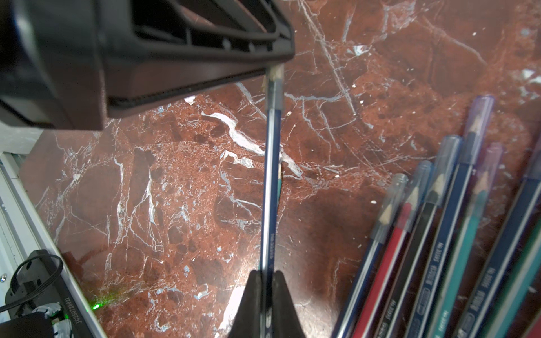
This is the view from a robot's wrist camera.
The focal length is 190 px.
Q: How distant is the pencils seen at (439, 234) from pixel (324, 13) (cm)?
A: 19.8 centimetres
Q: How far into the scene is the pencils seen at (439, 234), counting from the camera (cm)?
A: 11.9 centimetres
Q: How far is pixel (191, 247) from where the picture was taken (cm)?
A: 17.8 centimetres
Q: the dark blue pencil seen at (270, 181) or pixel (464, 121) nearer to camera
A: the dark blue pencil seen at (270, 181)
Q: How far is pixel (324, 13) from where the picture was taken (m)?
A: 0.185 metres
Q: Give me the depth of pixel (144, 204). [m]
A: 0.206 metres
